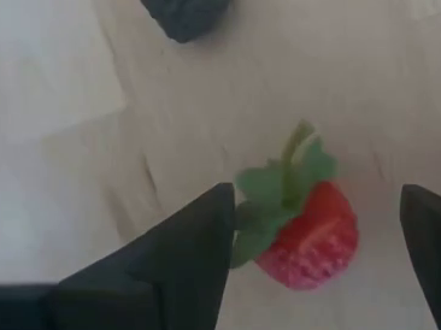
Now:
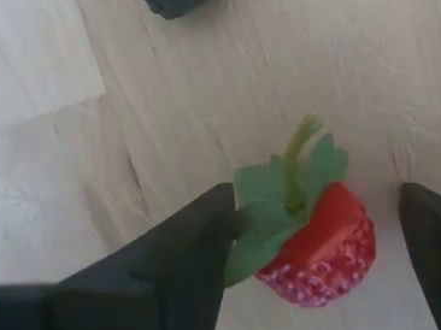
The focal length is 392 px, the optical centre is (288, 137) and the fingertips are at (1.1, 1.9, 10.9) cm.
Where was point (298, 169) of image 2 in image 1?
[292, 167]
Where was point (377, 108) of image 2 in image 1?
[362, 115]
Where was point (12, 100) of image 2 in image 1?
[47, 114]
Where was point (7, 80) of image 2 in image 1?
[44, 97]
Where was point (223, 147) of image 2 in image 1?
[228, 150]
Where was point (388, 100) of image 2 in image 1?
[371, 108]
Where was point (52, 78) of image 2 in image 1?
[81, 96]
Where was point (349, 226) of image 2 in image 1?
[335, 217]
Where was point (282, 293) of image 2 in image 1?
[275, 275]
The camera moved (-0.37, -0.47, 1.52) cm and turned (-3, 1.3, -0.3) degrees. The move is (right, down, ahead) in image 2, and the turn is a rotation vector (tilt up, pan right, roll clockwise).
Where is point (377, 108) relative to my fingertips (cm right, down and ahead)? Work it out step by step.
Same point in image 1: (362, 115)
Lens distortion: small
With the camera's turn undone = (362, 115) rotated by (3, -1.3, 0.3) degrees = (353, 95)
Disparity in x = 353 - 377 = -24 px
Pixels from centre = 353 - 288 = 65 px
Depth = (focal length · move right - pixels from centre · move ahead) / disparity = (392 · (-0.37) - 65 · 1.52) / (-24) = (-145.04 - 98.8) / (-24) = -243.84 / (-24) = 10.2 cm
Right of the camera = (x - centre x) · depth / focal length = (377 - 288) · 10.2 / 392 = 2.3 cm
Down from the camera = (y - centre y) · depth / focal length = (108 - 137) · 10.2 / 392 = -0.8 cm
Offset = (right, down, depth) - fingertips = (2.3, -0.8, 10.2) - (1.1, 1.9, 10.9) = (1.2, -2.7, -0.7) cm
Between the fingers? no
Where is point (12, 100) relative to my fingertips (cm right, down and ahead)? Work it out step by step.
Same point in image 1: (47, 114)
Lens distortion: small
With the camera's turn undone = (47, 114) rotated by (3, -1.3, 0.3) degrees = (34, 92)
Disparity in x = 34 - 12 = 22 px
Pixels from centre = 34 - 288 = -254 px
Depth = (focal length · move right - pixels from centre · move ahead) / disparity = (392 · (-0.37) - (-254) · 1.52) / 22 = (-145.04 - (-386.08)) / 22 = 241.04 / 22 = 11.0 cm
Right of the camera ≈ -7.9 cm
Down from the camera ≈ -1.1 cm
Offset = (right, down, depth) - fingertips = (-7.9, -1.1, 11.0) - (1.1, 1.9, 10.9) = (-9.0, -3.0, 0.1) cm
Between the fingers? no
